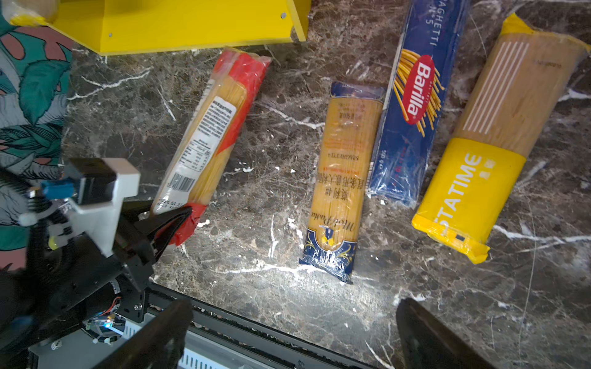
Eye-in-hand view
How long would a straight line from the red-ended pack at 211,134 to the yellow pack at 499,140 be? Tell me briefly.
Somewhere around 35.4 centimeters.
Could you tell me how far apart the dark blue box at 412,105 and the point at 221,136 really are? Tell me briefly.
Estimated: 25.0 centimeters.
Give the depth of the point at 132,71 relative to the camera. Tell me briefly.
Around 46.9 centimeters.
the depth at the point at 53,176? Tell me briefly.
Looks like 57.5 centimeters.
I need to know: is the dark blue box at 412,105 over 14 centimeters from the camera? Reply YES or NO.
YES
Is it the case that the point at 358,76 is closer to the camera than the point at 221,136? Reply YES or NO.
NO
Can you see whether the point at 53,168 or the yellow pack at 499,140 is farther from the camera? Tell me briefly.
the point at 53,168
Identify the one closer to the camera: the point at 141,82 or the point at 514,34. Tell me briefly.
Should be the point at 514,34.
